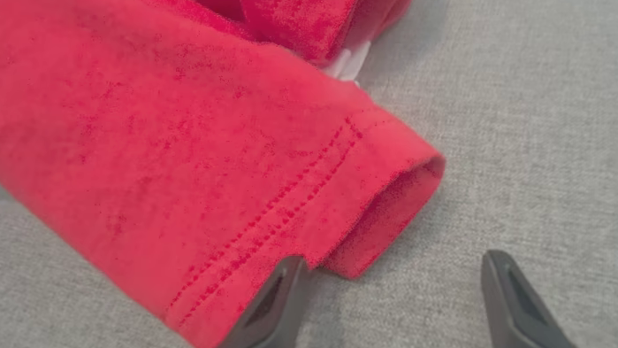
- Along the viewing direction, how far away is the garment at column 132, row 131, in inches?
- Approx. 6 in
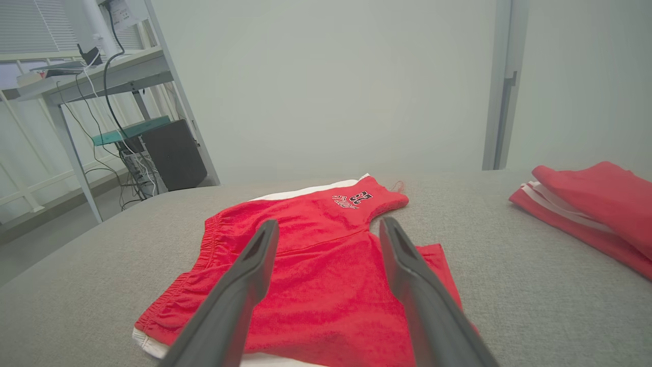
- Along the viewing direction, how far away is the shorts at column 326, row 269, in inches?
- Approx. 11 in
